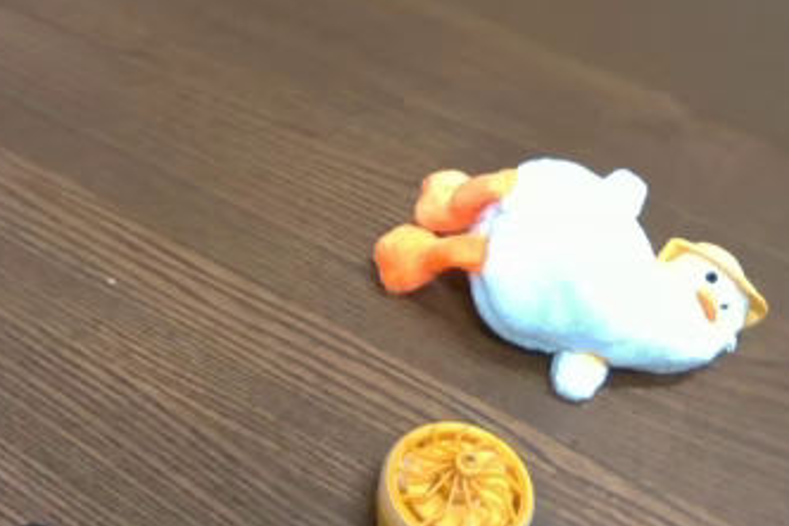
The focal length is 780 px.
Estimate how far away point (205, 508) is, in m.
0.252
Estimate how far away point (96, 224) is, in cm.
33.4
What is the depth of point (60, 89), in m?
0.402
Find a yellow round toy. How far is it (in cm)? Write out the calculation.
Position in the image: (455, 503)
Endpoints: (376, 504), (533, 504)
Apparent size = 533 - 376 = 157 px
True size ≈ 5.1 cm
Depth = focal length · true size / apparent size = 780 · 5.1 / 157 = 25.3 cm
